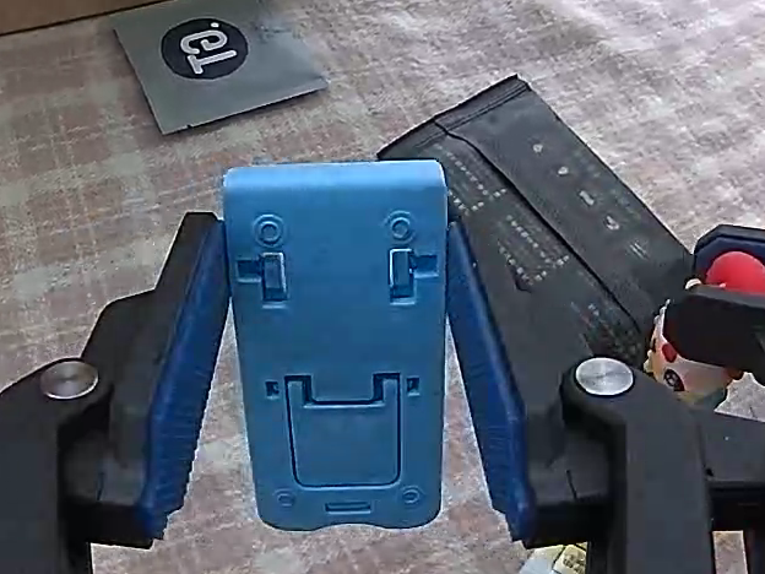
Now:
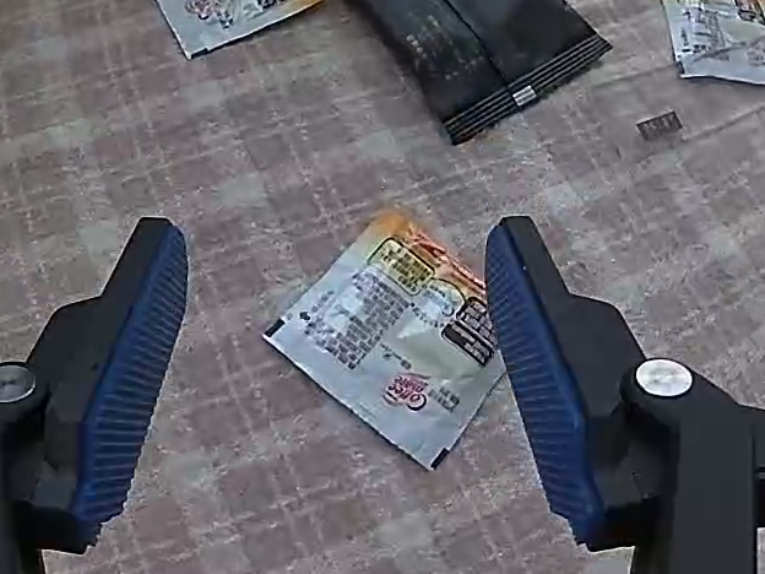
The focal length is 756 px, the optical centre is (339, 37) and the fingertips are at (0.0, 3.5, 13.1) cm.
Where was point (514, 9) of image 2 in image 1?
[664, 286]
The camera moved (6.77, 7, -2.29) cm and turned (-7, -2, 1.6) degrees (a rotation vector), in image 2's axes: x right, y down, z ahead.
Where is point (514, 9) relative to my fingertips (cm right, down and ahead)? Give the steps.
Match in image 1: (664, 286)
Lens distortion: too large to triangulate
Depth by eye: about 28.5 cm
Right of the camera = (x - centre x) * depth / focal length = (514 - 339) * 28.5 / 756 = 6.6 cm
Down from the camera = (y - centre y) * depth / focal length = (9 - 37) * 28.5 / 756 = -1.1 cm
From the fingertips = (right, down, depth) - fingertips = (6.6, -1.1, 28.5) - (0.0, 3.5, 13.1) = (6.6, -4.6, 15.4) cm
If I closed now, would that point be between the fingertips? no
